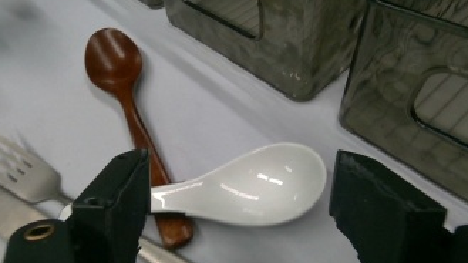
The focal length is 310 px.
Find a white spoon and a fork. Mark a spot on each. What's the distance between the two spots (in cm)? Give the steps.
White spoon: at (262, 191), depth ≈ 14.7 cm
Fork: at (27, 176), depth ≈ 18.5 cm
Offset in the image plane ≈ 13.4 cm
Depth offset = 18.5 - 14.7 = 3.8 cm
Total distance = √(offset in the image plane² + depth offset²) = √(13.4² + 3.8²) = 13.9 cm
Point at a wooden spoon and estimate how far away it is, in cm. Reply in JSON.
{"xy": [113, 57], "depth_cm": 22.0}
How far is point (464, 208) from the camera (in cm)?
14.1
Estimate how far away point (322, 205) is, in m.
0.15
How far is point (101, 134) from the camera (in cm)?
20.0
